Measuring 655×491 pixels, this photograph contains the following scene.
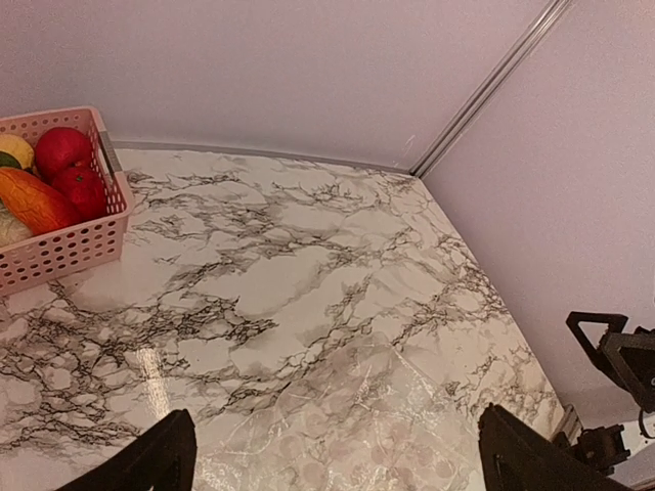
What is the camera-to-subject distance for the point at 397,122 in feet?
2.42

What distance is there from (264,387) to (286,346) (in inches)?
2.39

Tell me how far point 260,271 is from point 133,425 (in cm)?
25.0

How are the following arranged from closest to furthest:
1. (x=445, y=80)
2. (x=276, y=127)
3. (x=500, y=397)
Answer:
(x=500, y=397), (x=276, y=127), (x=445, y=80)

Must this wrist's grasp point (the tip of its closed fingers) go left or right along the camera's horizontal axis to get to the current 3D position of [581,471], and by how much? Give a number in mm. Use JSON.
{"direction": "right", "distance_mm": 52}

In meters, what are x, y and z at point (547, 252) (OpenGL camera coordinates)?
(0.477, 0.001, -0.674)

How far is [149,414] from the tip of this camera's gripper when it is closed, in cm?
26.9

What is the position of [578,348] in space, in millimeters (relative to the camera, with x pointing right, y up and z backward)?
(543, -212, -615)

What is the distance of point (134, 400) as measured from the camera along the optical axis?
27.1 cm

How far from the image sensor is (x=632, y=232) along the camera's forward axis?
0.52m

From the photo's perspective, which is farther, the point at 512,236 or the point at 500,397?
the point at 512,236

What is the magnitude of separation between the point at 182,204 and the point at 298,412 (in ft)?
1.03

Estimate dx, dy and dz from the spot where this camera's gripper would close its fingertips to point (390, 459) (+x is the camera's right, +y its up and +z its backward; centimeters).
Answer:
(6.7, -19.6, -26.8)

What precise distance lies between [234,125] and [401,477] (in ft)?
1.96

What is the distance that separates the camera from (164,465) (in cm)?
7.3

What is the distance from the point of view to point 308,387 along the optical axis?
376 mm

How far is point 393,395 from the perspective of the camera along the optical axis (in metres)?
0.43

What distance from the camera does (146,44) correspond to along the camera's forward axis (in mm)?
372

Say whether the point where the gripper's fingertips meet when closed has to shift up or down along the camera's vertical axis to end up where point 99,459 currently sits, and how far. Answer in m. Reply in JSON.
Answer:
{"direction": "down", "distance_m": 0.130}

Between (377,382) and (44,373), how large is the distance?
386 mm

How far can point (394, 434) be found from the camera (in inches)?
15.27

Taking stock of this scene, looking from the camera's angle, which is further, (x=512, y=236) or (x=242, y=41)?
(x=512, y=236)

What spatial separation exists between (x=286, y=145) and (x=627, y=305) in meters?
0.78

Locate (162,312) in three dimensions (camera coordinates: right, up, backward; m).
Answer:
(-0.187, -0.065, -0.342)

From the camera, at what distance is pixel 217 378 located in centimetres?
33.0

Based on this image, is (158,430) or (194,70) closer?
(158,430)

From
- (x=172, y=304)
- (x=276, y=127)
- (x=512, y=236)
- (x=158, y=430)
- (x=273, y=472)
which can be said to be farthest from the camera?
(x=512, y=236)
